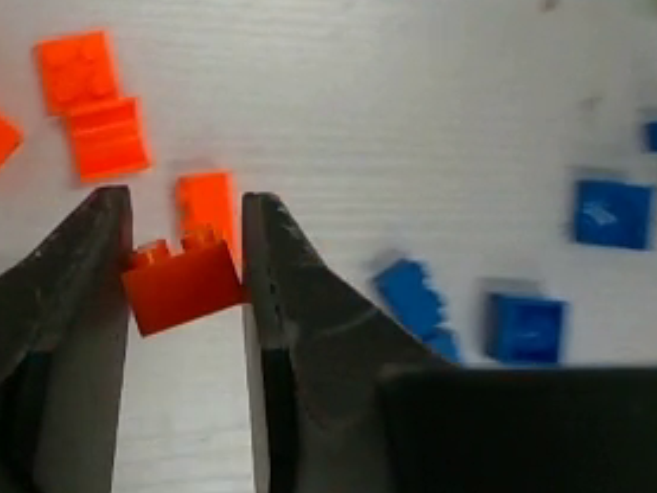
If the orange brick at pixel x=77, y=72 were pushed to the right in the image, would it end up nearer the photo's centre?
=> yes
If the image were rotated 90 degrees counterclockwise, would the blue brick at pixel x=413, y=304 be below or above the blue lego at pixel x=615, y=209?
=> below
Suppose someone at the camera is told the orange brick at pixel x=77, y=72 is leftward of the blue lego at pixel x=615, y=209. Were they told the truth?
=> yes
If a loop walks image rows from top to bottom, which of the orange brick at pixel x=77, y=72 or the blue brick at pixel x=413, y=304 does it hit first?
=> the orange brick
